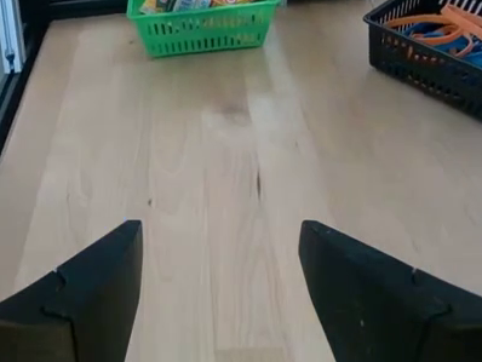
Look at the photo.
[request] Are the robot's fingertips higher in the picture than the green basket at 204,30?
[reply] no
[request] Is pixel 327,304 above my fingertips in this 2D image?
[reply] no
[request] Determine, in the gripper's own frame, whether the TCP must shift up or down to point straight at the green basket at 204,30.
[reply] up
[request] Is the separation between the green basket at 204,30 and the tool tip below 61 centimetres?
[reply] yes
